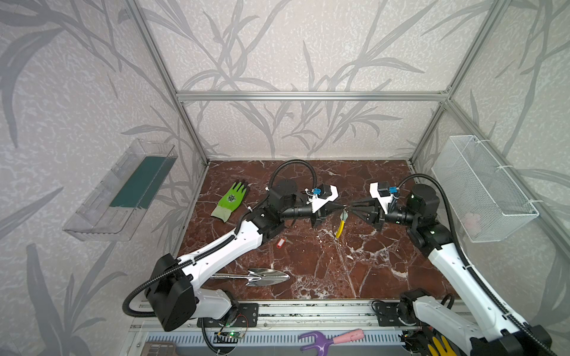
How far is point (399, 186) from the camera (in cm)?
57.5
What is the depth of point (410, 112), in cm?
106.3
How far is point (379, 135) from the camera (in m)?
1.168
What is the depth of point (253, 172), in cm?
118.1
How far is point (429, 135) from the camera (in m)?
1.115
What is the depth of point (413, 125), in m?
1.118
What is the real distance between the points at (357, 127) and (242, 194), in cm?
67.7
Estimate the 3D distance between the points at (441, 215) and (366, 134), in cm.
54.4
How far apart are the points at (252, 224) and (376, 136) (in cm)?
90.1
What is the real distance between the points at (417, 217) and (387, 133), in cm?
71.0
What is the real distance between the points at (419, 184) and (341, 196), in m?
0.520
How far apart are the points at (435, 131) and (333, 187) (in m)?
0.833
